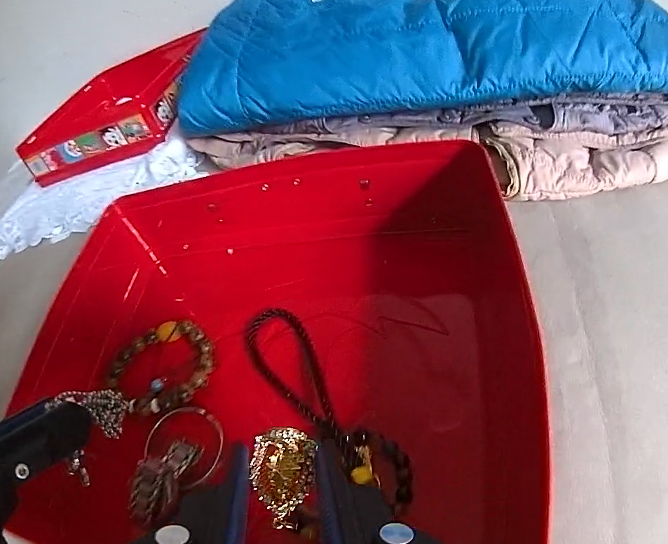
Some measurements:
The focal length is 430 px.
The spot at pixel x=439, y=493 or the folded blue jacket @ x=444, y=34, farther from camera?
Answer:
the folded blue jacket @ x=444, y=34
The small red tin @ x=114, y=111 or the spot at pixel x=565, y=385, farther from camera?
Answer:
the small red tin @ x=114, y=111
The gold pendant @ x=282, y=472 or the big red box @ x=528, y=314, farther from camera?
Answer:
the big red box
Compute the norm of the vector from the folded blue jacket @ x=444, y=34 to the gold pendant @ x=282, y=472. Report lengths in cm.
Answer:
about 31.0 centimeters
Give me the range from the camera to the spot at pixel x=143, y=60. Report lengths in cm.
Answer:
about 57.5 centimeters
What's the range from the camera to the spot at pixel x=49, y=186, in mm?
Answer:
about 454 millimeters
